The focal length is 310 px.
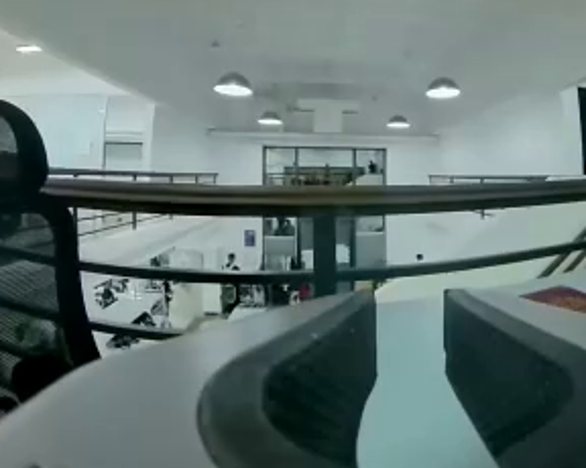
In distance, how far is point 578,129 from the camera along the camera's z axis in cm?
252.4

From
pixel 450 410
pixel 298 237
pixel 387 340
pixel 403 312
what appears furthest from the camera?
pixel 298 237

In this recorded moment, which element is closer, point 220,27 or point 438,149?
point 220,27

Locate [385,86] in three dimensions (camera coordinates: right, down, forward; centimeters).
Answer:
(168.7, -283.2, 528.5)

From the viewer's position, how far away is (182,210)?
0.818 metres

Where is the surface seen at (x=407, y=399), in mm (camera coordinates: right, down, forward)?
(137, 231, 395)

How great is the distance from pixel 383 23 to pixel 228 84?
88.53 inches

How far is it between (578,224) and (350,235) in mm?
5242

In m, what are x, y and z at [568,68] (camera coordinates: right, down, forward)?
(2.984, -1.714, 2.112)

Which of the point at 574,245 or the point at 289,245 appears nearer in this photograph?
the point at 574,245

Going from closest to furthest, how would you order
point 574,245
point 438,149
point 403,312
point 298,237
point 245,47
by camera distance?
point 403,312, point 574,245, point 245,47, point 438,149, point 298,237

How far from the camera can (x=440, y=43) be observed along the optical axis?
11.938 feet

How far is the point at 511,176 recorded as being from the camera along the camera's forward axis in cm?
386.6

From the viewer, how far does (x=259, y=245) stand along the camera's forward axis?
7.412 metres

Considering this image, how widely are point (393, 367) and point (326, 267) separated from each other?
36.6 centimetres

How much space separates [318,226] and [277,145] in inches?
232.48

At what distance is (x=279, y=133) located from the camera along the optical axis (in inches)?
249.47

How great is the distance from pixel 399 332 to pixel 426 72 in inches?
214.52

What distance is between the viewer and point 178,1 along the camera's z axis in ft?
10.513

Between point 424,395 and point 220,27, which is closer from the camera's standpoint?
point 424,395

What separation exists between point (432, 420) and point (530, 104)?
4828 mm

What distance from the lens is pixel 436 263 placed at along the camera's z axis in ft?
2.685

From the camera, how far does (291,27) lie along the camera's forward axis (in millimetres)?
3713
